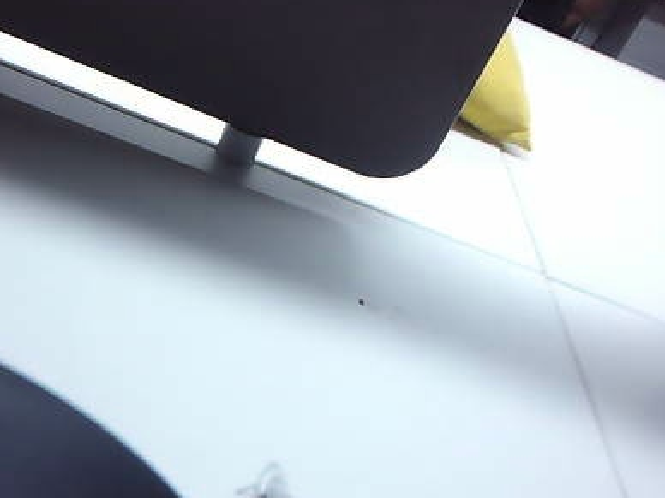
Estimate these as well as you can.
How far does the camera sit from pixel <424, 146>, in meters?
0.429 m

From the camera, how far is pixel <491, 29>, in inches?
15.3 in

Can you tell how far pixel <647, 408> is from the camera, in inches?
16.0 in

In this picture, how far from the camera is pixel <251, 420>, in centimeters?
29.1 cm

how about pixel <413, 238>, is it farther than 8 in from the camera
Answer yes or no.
yes

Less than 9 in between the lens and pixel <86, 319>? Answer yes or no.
no

